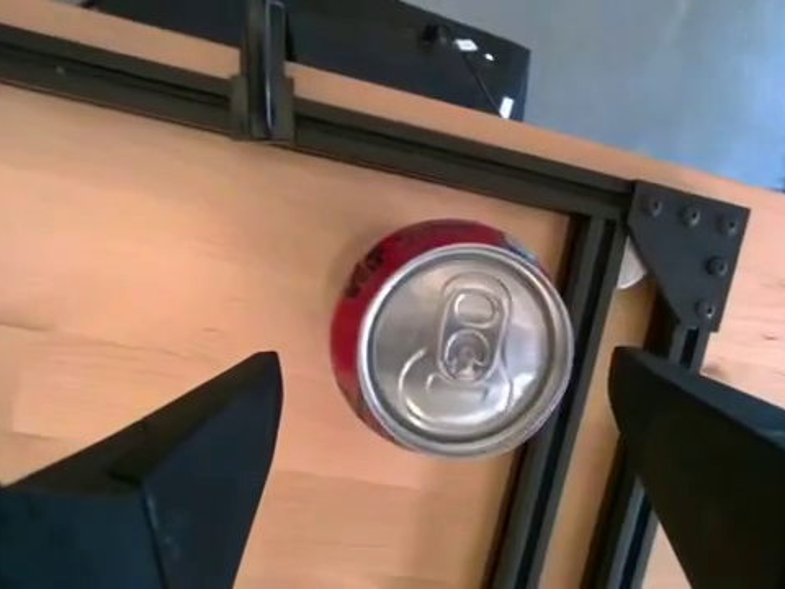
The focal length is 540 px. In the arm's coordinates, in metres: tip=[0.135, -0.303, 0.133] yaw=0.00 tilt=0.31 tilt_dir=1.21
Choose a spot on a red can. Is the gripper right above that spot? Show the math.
Red can: at (462, 341)
Going straight down, the gripper lands at: (429, 366)
Gap right in the picture ~ 0.008 m
Gap up in the picture ~ 0.006 m
Picture right, in the arm's axes = (cos(yaw), sin(yaw)) = (cos(0.00), sin(0.00)) = (1.000, 0.000)
Picture up, in the arm's axes = (-sin(yaw), cos(yaw)) = (0.000, 1.000)
Move = gap right * picture right + gap up * picture up = 0.008 * (1.000, 0.000) + 0.006 * (0.000, 1.000) = (0.008, 0.006) m
Goal = tip + move = (0.135, -0.303) + (0.008, 0.006) = (0.143, -0.297) m
Distance to move = sqrt(0.008**2 + 0.006**2) = 0.010 m
Lined up (within 0.02 m)? 0.010 < 0.02, so yes
